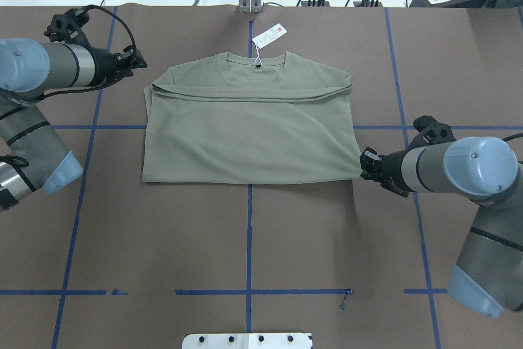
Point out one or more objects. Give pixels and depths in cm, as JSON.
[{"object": "white metal mounting plate", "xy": [276, 340], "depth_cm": 70.9}, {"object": "aluminium frame post", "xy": [250, 1], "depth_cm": 99.2}]
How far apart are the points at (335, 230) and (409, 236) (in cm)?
17.0
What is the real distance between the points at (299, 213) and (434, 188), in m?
0.343
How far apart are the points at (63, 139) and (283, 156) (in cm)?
56.1
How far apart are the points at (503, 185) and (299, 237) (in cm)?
43.5
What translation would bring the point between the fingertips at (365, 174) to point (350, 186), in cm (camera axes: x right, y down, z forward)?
-1.5, 3.0, 7.2
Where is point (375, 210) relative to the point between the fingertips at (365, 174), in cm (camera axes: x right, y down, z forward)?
4.0, 8.7, 4.7
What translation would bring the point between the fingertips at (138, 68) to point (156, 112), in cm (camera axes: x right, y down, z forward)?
2.5, 9.2, 6.6
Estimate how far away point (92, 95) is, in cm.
93.0
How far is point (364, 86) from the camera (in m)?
0.942
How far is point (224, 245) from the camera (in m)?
0.792
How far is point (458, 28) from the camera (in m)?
1.024
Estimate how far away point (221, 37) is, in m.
1.000
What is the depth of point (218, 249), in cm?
78.9
